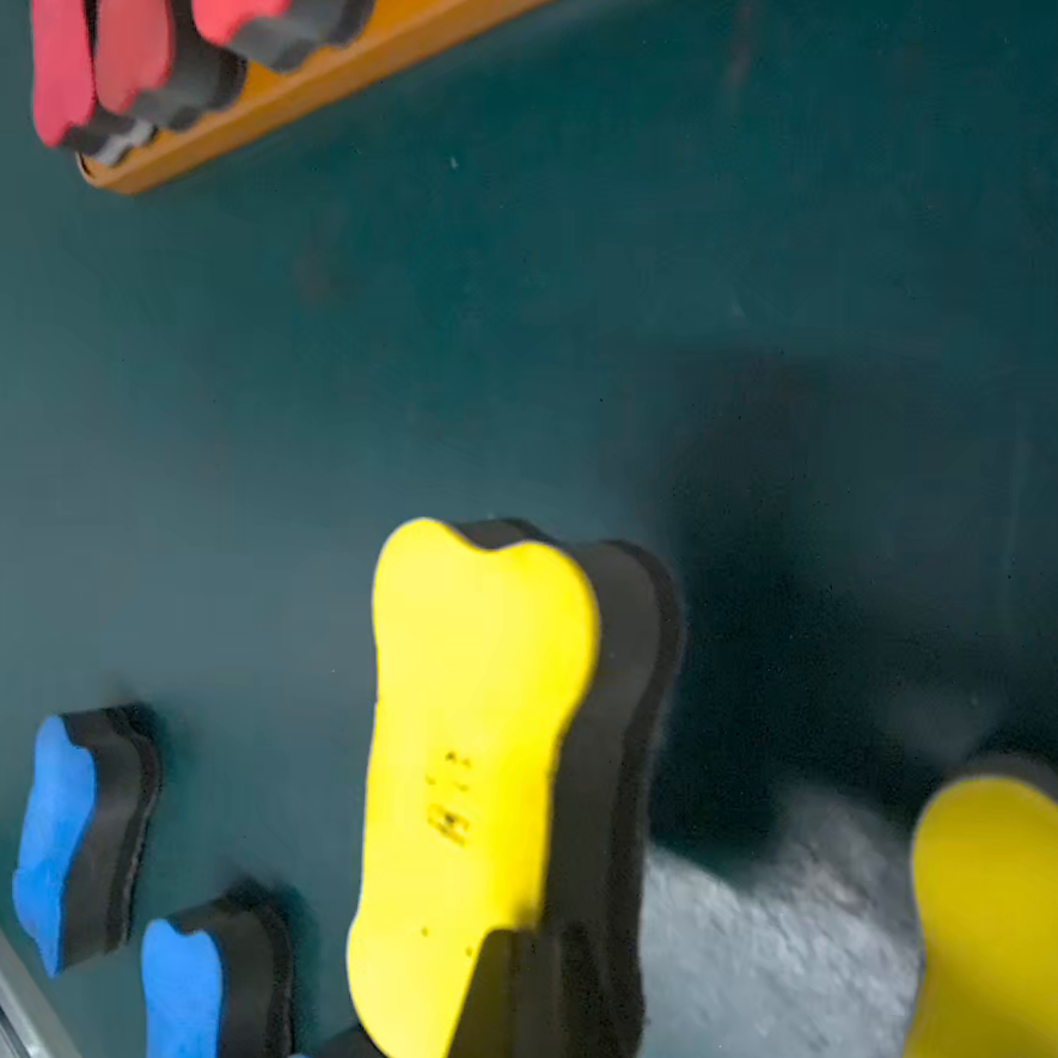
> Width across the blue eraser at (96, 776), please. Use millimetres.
A grasp on the blue eraser at (96, 776) requires a jaw opening of about 37 mm.
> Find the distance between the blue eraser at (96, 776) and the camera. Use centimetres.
The blue eraser at (96, 776) lies at roughly 22.7 cm from the camera.
